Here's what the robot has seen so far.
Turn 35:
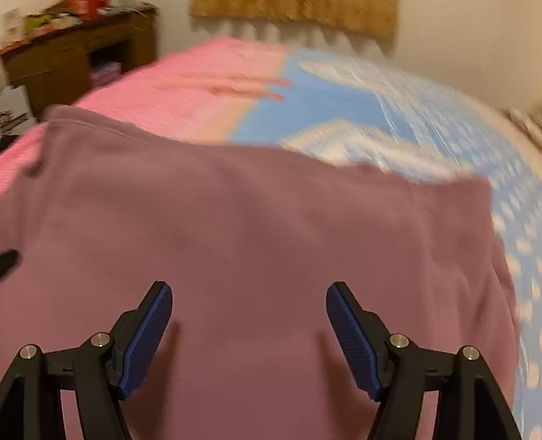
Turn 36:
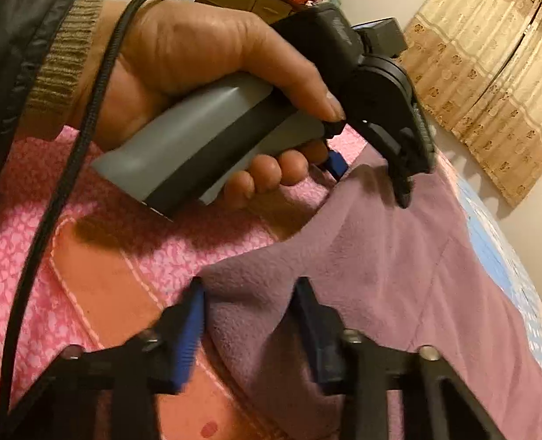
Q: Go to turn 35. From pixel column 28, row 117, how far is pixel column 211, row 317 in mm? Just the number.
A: 1723
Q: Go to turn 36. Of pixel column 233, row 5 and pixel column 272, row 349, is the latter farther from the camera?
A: no
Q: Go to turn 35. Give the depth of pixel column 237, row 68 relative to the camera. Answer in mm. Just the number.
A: 610
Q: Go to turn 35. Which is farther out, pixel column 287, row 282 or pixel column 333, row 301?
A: pixel column 287, row 282
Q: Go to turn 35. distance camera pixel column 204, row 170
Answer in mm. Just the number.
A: 195
